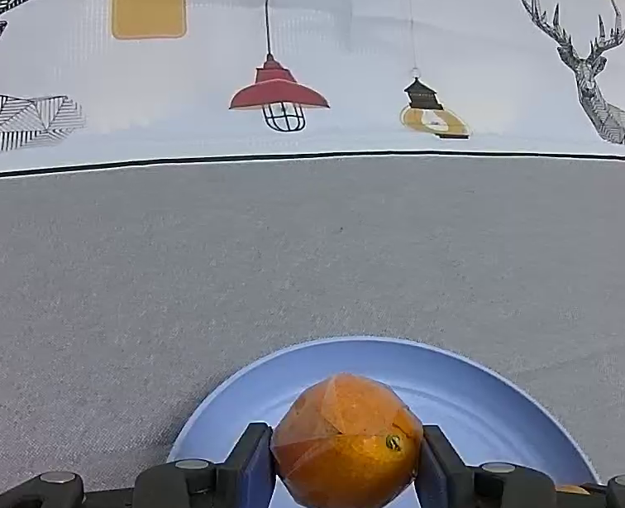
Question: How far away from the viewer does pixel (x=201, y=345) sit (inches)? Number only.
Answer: 12.0

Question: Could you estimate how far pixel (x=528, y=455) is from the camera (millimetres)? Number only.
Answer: 280

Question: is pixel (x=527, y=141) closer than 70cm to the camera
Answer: yes

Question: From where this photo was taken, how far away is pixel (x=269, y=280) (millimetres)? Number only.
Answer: 350

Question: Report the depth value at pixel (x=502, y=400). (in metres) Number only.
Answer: 0.290

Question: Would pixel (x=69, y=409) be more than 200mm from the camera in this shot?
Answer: yes

